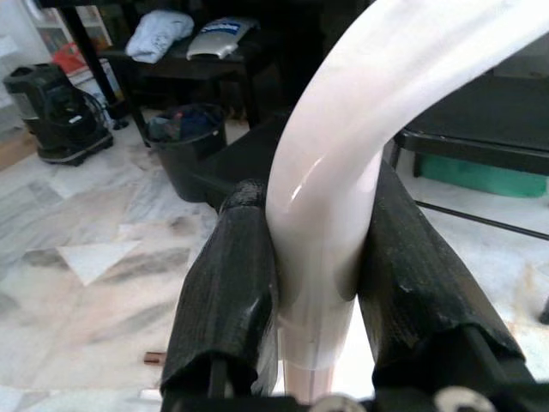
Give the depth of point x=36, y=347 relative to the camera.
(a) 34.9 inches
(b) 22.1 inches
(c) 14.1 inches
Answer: a
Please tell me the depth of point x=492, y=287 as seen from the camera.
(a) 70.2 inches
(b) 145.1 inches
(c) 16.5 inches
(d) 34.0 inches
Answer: d
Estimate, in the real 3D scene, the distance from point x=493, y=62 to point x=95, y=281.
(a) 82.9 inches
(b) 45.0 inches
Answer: b
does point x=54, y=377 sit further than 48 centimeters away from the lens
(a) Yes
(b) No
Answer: a
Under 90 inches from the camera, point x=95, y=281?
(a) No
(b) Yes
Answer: b
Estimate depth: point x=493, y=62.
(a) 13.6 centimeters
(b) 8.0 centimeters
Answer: b
